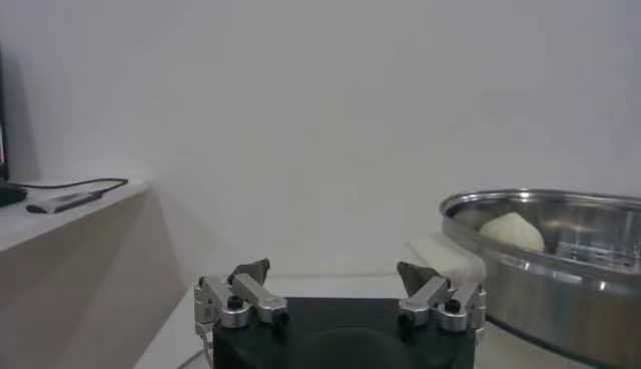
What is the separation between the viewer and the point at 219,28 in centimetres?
58.6

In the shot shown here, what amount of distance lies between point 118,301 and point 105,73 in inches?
18.19

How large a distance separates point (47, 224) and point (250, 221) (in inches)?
12.90

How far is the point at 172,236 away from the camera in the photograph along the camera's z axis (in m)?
0.666

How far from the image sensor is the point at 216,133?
2.051 feet

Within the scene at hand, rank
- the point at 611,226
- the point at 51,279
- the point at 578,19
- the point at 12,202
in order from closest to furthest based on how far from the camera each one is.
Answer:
the point at 611,226 → the point at 12,202 → the point at 578,19 → the point at 51,279

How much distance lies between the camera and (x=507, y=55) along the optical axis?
599 mm

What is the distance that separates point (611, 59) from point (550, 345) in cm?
61.5

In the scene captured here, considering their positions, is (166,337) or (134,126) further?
(134,126)

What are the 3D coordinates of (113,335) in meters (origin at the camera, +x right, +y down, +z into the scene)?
(-0.455, 0.325, 0.711)

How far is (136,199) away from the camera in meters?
0.649

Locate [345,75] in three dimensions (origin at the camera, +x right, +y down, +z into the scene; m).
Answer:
(0.042, -0.202, 0.605)

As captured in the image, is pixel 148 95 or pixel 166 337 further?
pixel 148 95

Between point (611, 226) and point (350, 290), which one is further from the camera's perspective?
point (350, 290)

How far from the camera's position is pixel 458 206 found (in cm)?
42.6

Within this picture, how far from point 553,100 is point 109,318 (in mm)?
1003

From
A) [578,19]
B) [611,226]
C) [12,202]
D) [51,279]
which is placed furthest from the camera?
[51,279]

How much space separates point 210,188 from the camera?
2.121 feet

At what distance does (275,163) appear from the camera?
2.095ft

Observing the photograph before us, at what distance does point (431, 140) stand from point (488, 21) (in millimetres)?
231

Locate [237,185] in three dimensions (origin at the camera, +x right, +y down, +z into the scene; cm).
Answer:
(-16.5, -0.2, 64.6)

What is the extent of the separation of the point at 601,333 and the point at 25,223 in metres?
0.568

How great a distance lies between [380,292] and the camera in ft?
2.032
